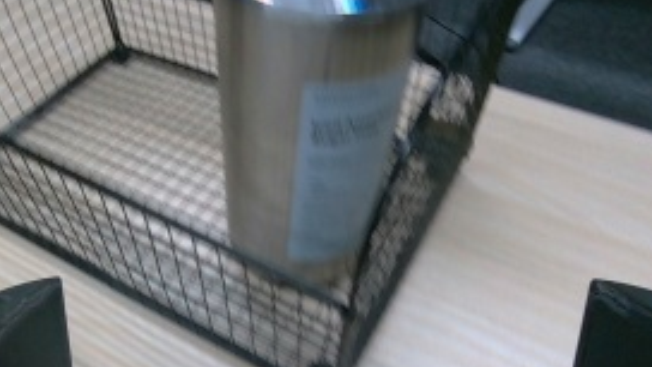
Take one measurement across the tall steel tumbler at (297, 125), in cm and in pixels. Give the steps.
Physical size ≈ 7.6 cm
Edge pixels: (224, 125), (394, 125)
Size in pixels = 394 - 224 = 170 px
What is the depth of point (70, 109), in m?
0.43
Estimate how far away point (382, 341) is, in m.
0.29
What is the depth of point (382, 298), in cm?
29.2
